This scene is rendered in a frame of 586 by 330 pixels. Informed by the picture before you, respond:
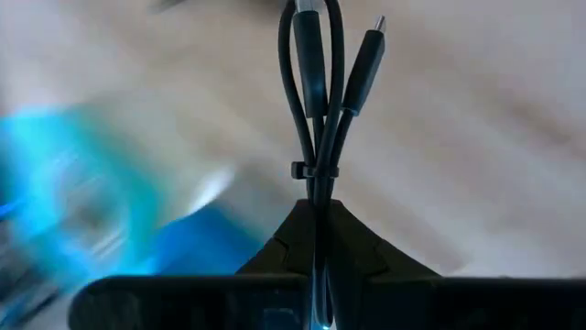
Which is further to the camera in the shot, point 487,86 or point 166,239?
point 166,239

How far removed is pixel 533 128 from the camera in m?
0.159

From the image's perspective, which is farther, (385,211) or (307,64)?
(385,211)

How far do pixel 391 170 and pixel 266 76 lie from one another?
114 millimetres

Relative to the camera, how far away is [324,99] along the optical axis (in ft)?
0.316

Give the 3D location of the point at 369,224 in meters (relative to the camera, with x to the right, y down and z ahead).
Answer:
(0.058, 0.044, 0.234)

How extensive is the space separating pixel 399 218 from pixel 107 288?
211mm

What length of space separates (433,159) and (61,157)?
0.464 meters

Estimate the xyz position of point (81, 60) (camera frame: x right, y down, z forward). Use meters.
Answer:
(-0.233, -0.116, 0.320)

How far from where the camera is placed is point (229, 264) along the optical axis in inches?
10.40

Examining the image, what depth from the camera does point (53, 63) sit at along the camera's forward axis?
349 mm

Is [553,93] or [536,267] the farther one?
[536,267]

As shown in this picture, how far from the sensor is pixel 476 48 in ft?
0.513

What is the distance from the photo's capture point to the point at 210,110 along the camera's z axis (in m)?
0.263

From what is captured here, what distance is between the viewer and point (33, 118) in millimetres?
319

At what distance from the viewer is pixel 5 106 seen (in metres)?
0.457

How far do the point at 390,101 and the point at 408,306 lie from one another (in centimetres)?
16.5
